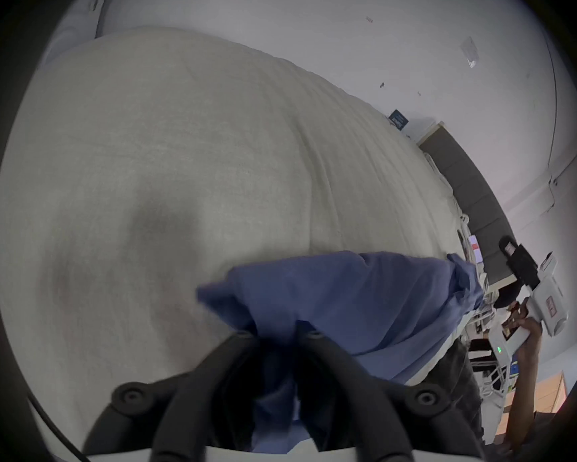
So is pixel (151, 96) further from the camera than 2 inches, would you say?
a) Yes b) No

a

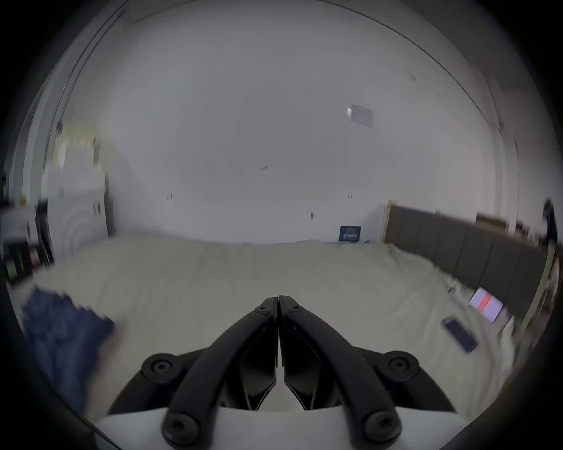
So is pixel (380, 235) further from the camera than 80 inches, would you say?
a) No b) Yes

a

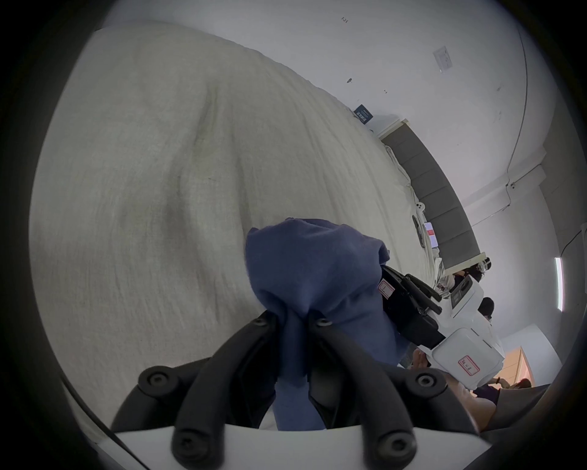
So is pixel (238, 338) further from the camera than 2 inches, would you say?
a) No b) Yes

b

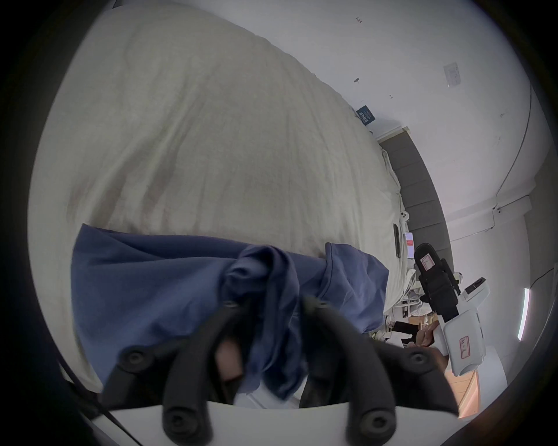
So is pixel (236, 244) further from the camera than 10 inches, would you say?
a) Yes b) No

b

